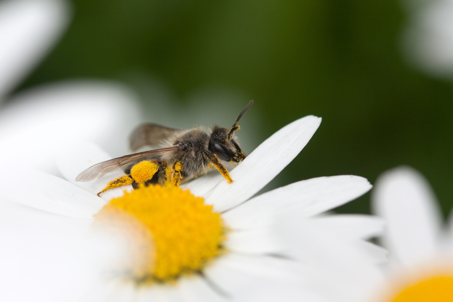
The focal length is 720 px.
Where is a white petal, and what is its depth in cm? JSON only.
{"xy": [299, 199], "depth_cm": 5.4}
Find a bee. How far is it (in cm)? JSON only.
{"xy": [172, 156], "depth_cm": 6.9}
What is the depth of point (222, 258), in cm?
5.4
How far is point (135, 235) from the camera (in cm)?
5.2
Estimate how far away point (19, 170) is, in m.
0.061
